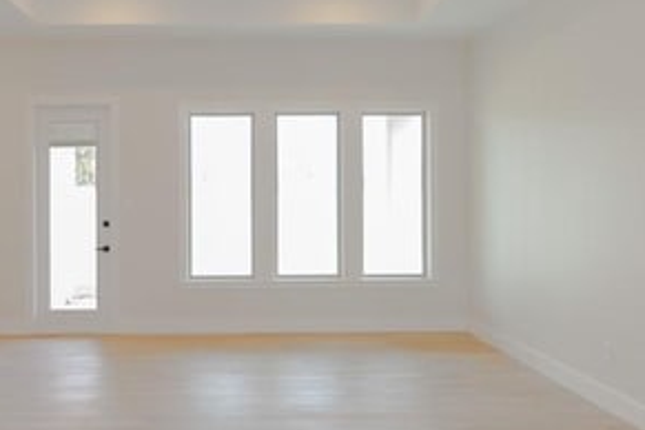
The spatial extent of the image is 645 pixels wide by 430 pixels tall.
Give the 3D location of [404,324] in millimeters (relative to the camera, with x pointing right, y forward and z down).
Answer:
(800, 6954, 1119)

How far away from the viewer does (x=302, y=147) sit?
6936 mm

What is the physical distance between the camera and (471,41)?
6.95 m

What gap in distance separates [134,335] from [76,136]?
210 centimetres

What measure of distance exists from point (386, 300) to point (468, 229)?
1107 mm

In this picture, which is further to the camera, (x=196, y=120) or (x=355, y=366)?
(x=196, y=120)

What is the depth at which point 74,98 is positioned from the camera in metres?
6.42

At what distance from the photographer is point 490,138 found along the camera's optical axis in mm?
6506

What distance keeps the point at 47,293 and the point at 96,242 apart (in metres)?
0.72

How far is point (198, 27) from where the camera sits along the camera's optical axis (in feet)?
20.2

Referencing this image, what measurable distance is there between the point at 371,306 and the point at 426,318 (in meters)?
0.58

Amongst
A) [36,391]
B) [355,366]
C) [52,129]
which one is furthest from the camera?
[52,129]

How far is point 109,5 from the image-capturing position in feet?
19.4

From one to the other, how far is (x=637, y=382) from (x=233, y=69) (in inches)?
176

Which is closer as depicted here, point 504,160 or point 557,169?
point 557,169

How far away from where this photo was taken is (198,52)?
6636mm

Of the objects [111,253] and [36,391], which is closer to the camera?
[36,391]

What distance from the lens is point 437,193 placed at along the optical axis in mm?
7011

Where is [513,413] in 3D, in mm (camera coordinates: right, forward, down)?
(1156, 4315, 1231)

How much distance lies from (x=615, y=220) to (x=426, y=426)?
5.90ft

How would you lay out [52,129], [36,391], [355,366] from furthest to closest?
[52,129] → [355,366] → [36,391]

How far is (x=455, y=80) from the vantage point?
7037 mm

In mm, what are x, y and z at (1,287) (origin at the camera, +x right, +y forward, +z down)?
(-3202, 6275, 716)
